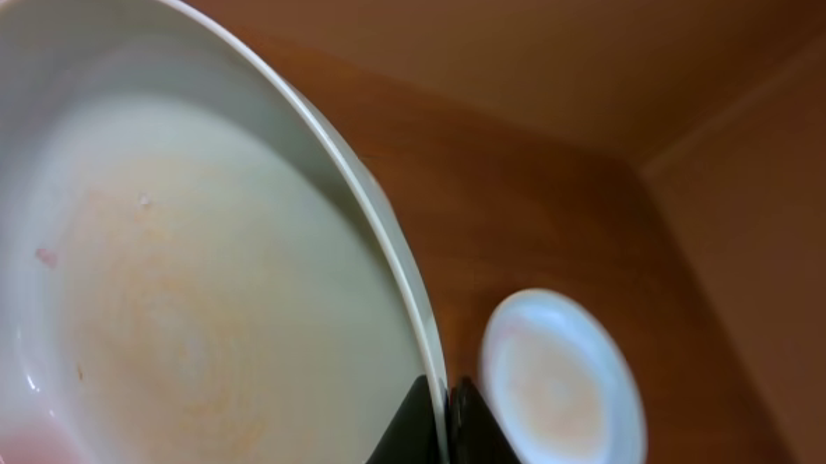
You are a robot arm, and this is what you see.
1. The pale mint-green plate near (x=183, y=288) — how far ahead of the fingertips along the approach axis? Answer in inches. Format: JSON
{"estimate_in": 1.7}
